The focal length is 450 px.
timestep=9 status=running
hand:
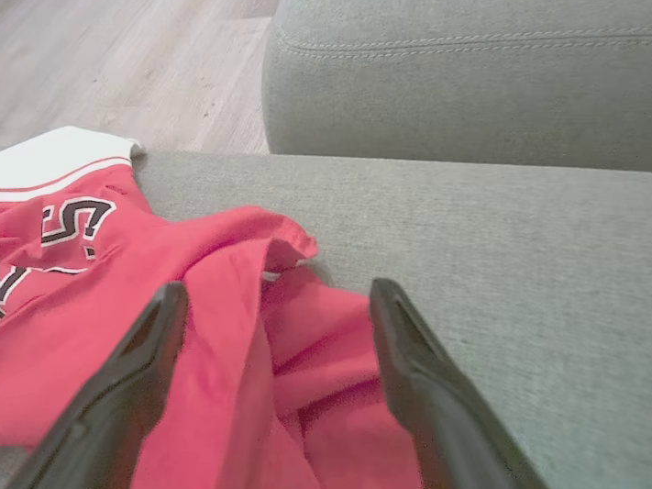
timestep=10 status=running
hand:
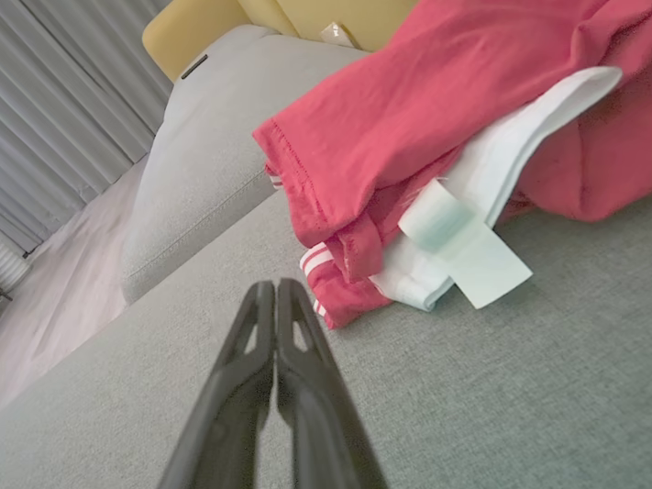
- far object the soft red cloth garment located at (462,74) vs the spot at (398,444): The soft red cloth garment located at (462,74)
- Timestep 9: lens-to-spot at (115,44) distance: 1.186 metres
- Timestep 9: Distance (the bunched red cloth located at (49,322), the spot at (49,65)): 1.363 metres
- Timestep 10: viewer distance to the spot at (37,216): 3.643 metres
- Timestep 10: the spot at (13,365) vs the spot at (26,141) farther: The spot at (26,141)
